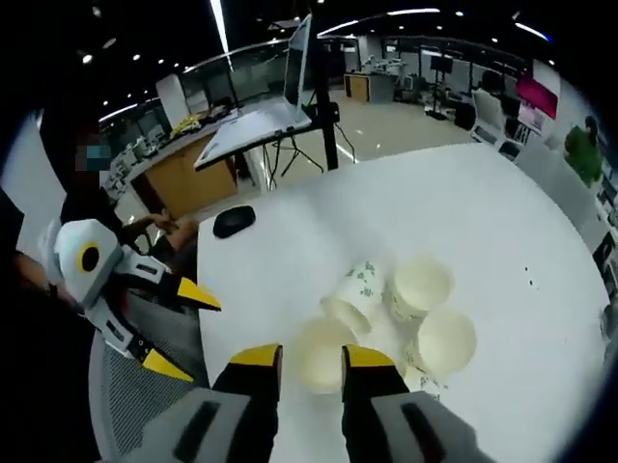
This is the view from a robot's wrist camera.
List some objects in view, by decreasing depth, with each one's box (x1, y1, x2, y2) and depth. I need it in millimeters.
1. wooden cabinet: [345, 74, 370, 102], 3141 mm
2. wooden cabinet: [145, 135, 237, 219], 1508 mm
3. black computer mouse: [212, 205, 256, 238], 409 mm
4. white paper cup: [321, 259, 386, 335], 218 mm
5. white paper cup: [384, 255, 454, 321], 198 mm
6. white paper cup: [292, 317, 357, 394], 176 mm
7. white paper cup: [405, 309, 476, 382], 155 mm
8. white paper cup: [403, 365, 444, 400], 150 mm

